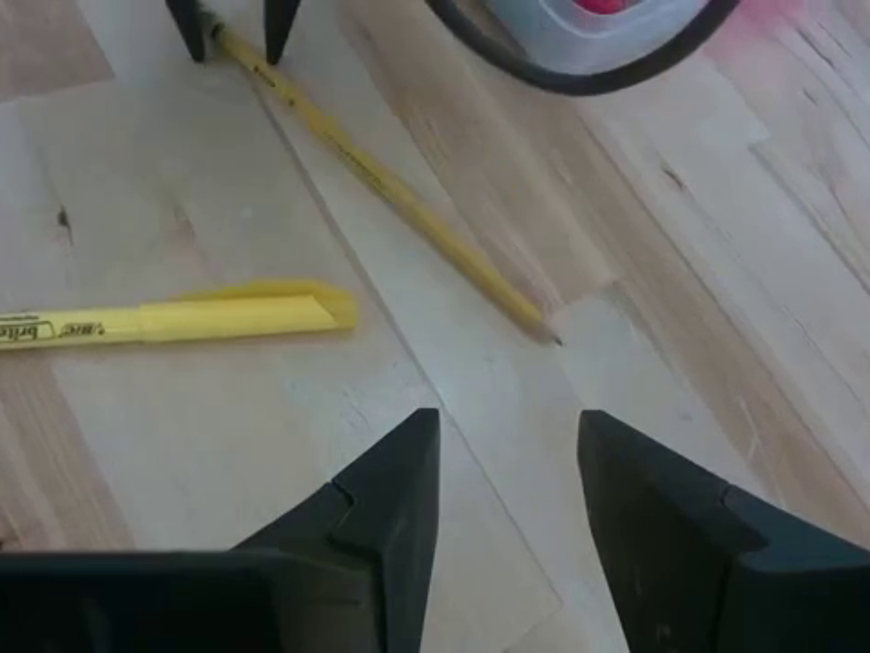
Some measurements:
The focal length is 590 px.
How far are the fingers' ends from the yellow highlighter located at 261,307? Round it. Use a full sentence. -> The Euclidean distance from the gripper fingertips to the yellow highlighter located at 261,307 is 10 centimetres.
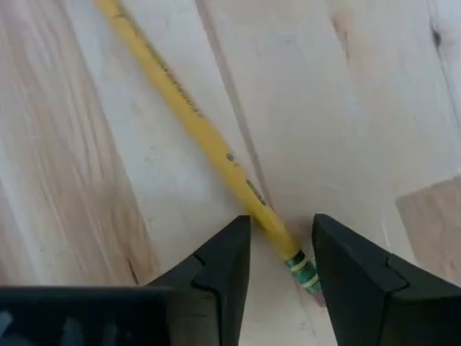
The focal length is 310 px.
How far are the fingers' ends from the yellow pencil located at 201,130? Round it. Use a full sentence. -> The Euclidean distance from the gripper fingertips to the yellow pencil located at 201,130 is 4 centimetres.
